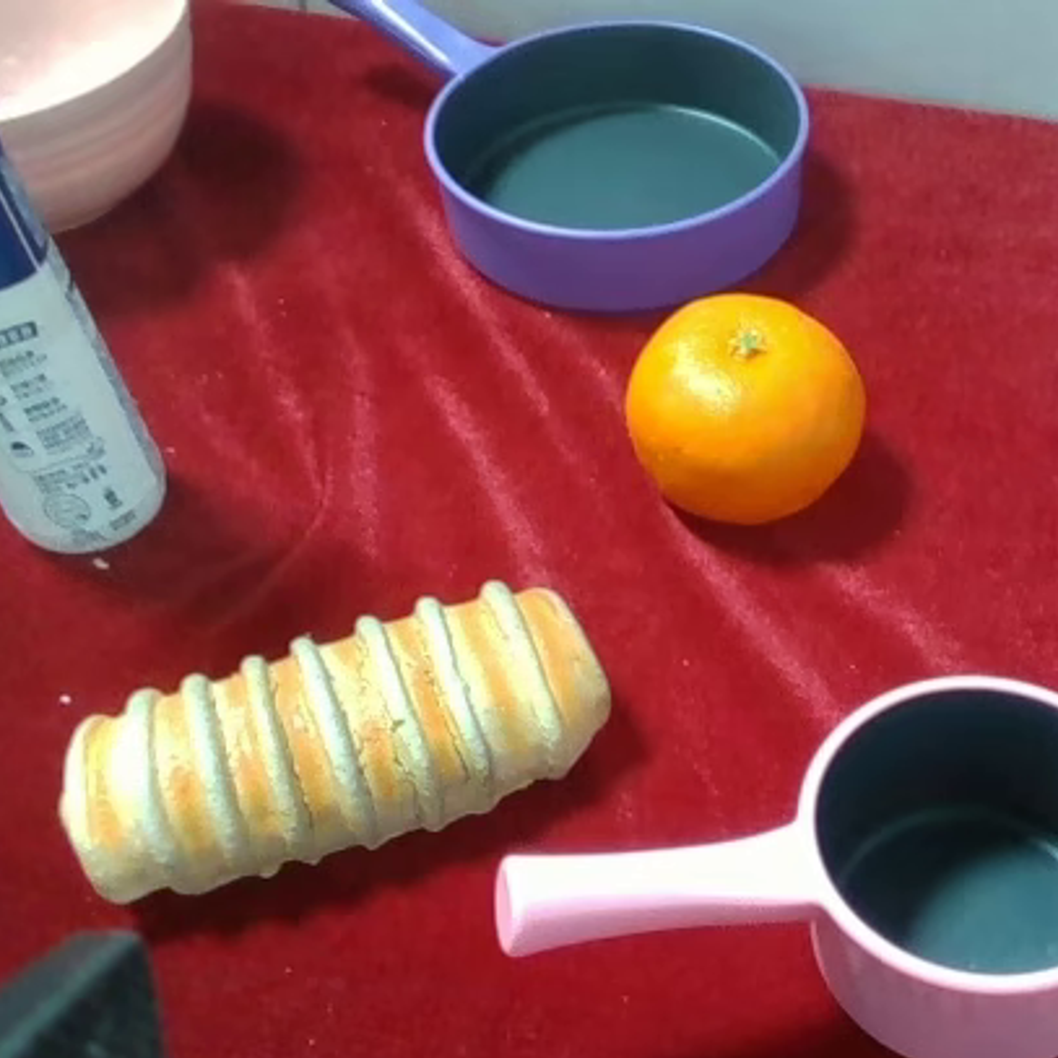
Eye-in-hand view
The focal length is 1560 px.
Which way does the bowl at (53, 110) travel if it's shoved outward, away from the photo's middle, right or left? Left
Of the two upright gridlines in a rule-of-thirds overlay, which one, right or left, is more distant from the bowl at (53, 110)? Right
